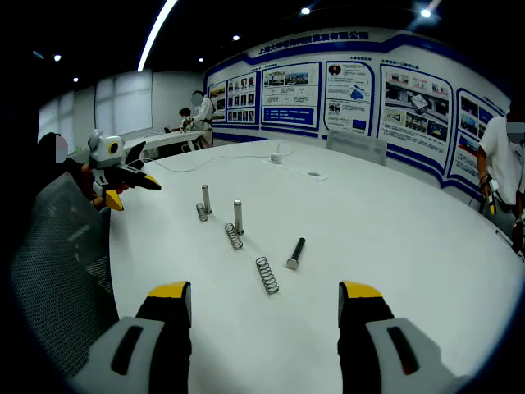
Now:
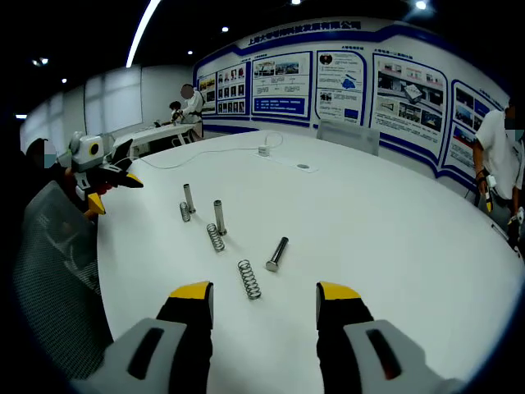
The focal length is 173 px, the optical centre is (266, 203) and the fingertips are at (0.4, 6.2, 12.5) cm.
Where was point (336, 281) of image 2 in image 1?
[357, 280]
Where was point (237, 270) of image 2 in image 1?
[255, 267]
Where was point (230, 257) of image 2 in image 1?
[248, 254]
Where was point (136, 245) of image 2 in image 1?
[152, 241]
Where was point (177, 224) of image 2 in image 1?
[194, 223]
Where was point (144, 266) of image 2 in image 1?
[160, 262]
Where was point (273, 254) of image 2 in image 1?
[292, 253]
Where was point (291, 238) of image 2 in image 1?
[306, 238]
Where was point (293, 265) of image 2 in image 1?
[311, 264]
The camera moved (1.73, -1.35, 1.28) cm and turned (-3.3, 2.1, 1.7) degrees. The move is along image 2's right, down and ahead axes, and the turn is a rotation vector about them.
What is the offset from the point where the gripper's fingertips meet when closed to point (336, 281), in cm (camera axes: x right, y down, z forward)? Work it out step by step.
Same point in image 1: (357, 280)
Lens distortion: too large to triangulate
Depth ≈ 19.2 cm
Right of the camera ≈ 9.0 cm
Down from the camera ≈ 9.9 cm
Offset = (right, down, depth) - fingertips = (9.0, 9.9, 19.2) - (0.4, 6.2, 12.5) = (8.6, 3.7, 6.7) cm
Would the fingertips close on that exact spot? no
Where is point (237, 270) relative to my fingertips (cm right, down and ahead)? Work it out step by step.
Same point in image 1: (255, 267)
Lens distortion: too large to triangulate
Depth ≈ 20.7 cm
Right of the camera ≈ -3.6 cm
Down from the camera ≈ 8.6 cm
Offset = (right, down, depth) - fingertips = (-3.6, 8.6, 20.7) - (0.4, 6.2, 12.5) = (-4.0, 2.4, 8.2) cm
Would the fingertips close on that exact spot? no
